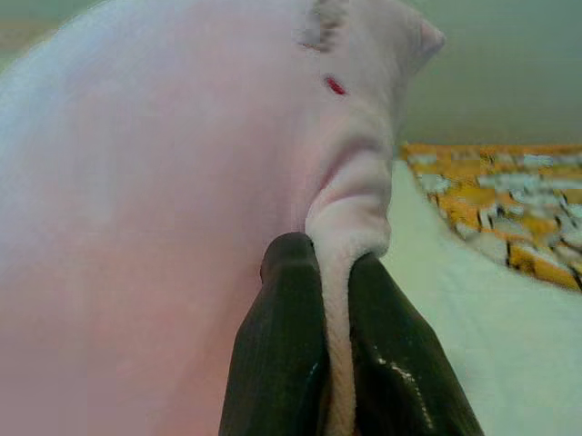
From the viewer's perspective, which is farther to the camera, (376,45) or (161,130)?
(376,45)

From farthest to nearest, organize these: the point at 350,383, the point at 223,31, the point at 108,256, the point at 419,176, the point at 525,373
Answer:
the point at 419,176 → the point at 525,373 → the point at 223,31 → the point at 108,256 → the point at 350,383

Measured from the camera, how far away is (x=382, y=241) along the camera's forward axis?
0.087 m

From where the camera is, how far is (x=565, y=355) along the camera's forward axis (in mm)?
387

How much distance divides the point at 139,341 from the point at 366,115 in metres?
0.098

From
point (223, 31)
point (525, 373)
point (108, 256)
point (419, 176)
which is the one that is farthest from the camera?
point (419, 176)

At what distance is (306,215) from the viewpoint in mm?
101

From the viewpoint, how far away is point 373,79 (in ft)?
0.488

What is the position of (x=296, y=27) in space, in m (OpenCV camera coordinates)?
(0.002, -0.068, 0.132)

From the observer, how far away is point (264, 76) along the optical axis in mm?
116

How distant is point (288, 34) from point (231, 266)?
86mm

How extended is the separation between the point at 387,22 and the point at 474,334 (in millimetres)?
377

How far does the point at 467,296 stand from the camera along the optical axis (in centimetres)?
49.1

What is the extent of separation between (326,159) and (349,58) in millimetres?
56

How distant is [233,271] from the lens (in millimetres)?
95

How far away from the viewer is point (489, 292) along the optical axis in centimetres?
49.8

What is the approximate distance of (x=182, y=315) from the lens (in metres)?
0.089

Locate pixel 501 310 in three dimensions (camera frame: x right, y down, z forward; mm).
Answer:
(264, 117, 461)

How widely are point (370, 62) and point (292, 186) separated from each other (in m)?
0.080

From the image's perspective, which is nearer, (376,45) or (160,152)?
(160,152)

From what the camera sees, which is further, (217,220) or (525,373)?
(525,373)

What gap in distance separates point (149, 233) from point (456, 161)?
1160mm

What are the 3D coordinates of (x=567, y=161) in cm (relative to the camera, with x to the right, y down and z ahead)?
(78.6, -15.7, 104.1)
